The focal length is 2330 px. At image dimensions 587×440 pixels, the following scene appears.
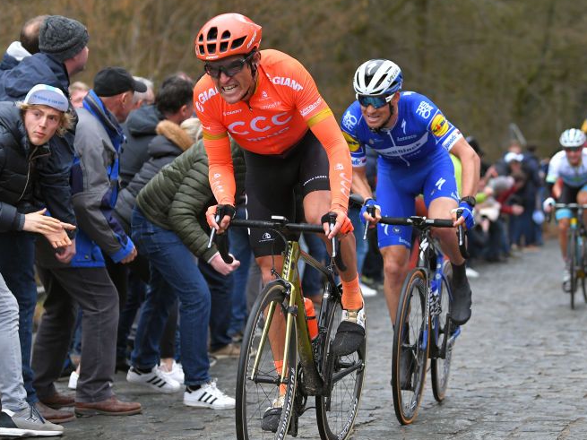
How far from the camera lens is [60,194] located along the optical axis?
15.0 m

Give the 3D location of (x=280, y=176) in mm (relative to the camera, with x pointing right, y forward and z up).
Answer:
(-74, 13807, 255)

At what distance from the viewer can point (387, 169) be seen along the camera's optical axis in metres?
17.0

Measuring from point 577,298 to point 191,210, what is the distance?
16.1m

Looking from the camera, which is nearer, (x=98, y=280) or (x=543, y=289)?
(x=98, y=280)

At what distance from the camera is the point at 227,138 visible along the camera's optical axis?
528 inches

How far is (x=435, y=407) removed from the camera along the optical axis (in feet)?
54.4

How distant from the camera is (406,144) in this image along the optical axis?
53.2 ft

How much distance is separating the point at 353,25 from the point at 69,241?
39829 millimetres

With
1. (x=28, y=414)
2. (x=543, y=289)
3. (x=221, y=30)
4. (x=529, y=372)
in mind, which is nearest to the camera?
(x=221, y=30)

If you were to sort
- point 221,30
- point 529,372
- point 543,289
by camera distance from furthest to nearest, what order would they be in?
point 543,289
point 529,372
point 221,30

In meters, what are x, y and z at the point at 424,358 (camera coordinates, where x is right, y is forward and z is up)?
(0.89, 15.77, -0.94)

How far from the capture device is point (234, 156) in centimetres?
1614

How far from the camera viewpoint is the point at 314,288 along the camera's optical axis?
2534 cm

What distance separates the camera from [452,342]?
17336 millimetres

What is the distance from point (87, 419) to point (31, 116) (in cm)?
266

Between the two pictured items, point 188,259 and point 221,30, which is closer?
point 221,30

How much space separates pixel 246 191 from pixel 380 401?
3.33m

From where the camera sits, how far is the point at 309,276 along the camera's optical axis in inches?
982

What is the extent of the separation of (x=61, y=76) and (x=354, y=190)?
86.8 inches

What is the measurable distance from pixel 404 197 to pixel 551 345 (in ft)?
20.0

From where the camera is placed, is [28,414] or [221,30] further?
[28,414]

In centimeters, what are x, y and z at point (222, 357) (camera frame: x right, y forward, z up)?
(-65, 2134, -126)
